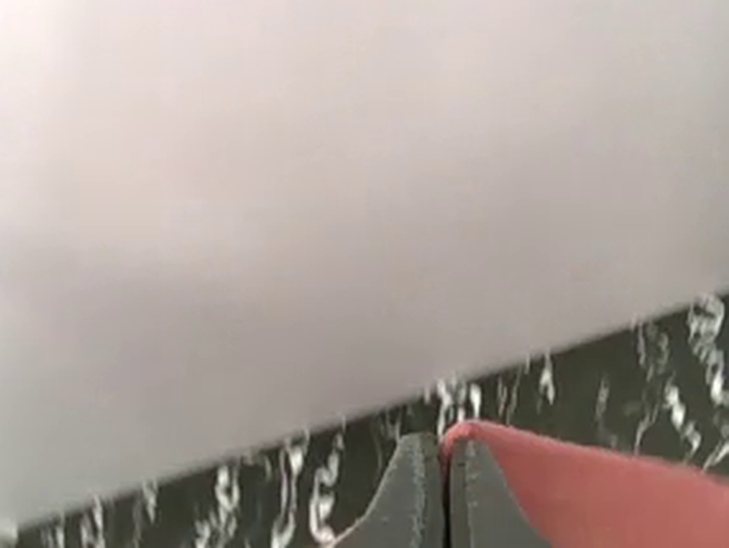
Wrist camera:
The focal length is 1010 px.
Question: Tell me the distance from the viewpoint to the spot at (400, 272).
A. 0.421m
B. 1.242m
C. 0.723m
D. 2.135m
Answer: C. 0.723m

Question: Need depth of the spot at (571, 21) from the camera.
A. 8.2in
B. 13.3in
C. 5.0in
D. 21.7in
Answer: D. 21.7in

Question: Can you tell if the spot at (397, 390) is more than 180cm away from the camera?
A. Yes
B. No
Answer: B. No

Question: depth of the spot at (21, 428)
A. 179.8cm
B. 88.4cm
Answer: B. 88.4cm

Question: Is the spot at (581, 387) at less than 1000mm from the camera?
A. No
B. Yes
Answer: B. Yes

